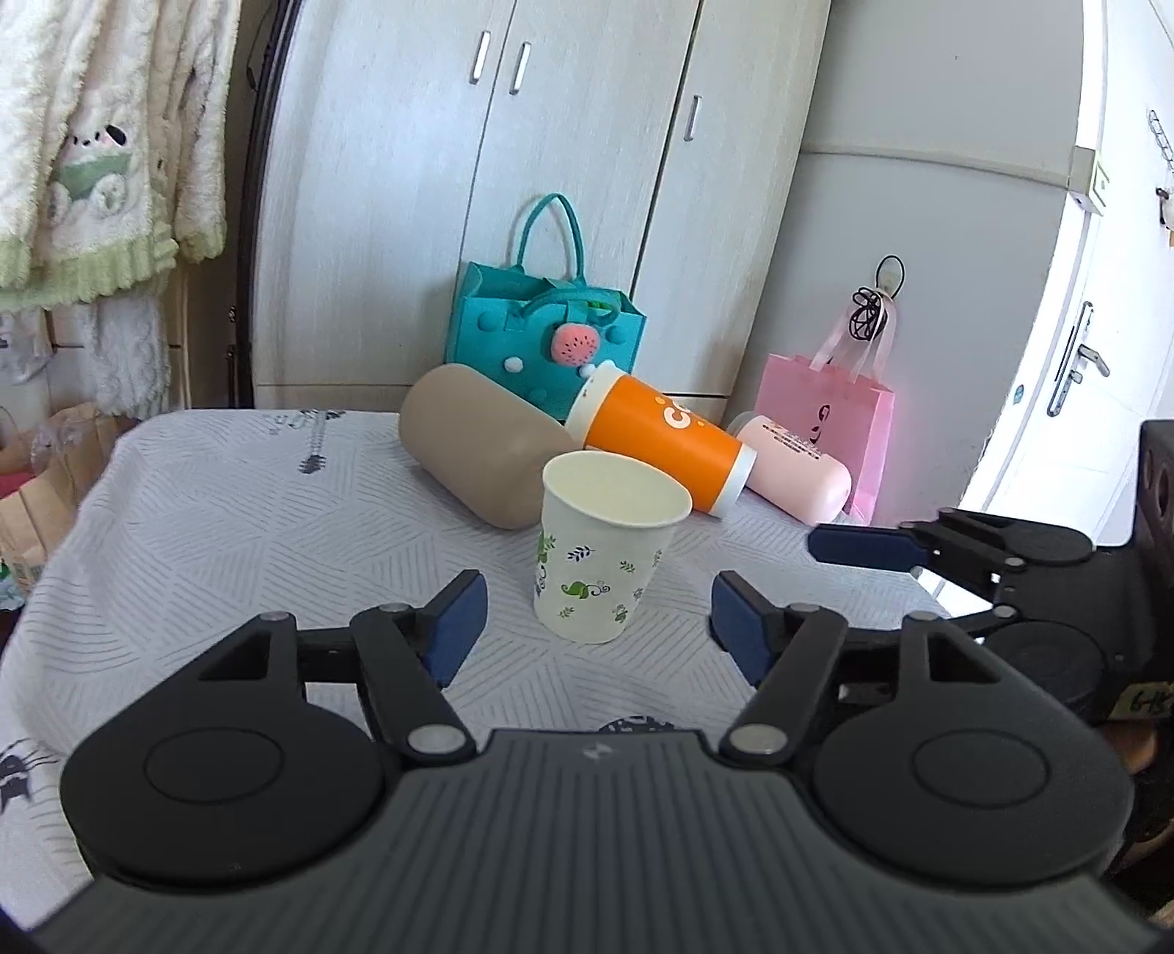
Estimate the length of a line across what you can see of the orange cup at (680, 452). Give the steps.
Physical size ≈ 13.7 cm
Endpoints: (578, 395), (742, 488)
Size in the image = √((742 − 578)² + (488 − 395)²) = 189 px
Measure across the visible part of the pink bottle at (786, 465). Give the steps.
Physical size ≈ 5.9 cm
Endpoints: (766, 500), (802, 440)
Size in the image = √((802 − 766)² + (500 − 440)²) = 70 px
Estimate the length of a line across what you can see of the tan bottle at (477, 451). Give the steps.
Physical size ≈ 7.3 cm
Endpoints: (451, 494), (513, 393)
Size in the image = √((513 − 451)² + (494 − 393)²) = 119 px
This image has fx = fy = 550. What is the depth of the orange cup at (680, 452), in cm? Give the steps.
Distance = focal length × physical size / size in the image = 550 × 13.7 / 189 = 39.9 cm
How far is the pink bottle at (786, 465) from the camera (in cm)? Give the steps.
Distance = focal length × physical size / size in the image = 550 × 5.9 / 70 = 46.4 cm
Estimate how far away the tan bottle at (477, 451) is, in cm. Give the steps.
Distance = focal length × physical size / size in the image = 550 × 7.3 / 119 = 33.7 cm
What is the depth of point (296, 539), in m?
0.275
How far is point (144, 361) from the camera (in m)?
0.682
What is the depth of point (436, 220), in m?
0.832
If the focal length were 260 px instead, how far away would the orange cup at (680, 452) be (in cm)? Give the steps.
Distance = focal length × physical size / size in the image = 260 × 13.7 / 189 = 18.8 cm
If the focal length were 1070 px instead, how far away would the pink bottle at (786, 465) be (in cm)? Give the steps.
Distance = focal length × physical size / size in the image = 1070 × 5.9 / 70 = 90.2 cm
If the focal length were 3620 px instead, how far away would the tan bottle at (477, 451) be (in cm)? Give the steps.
Distance = focal length × physical size / size in the image = 3620 × 7.3 / 119 = 222.1 cm
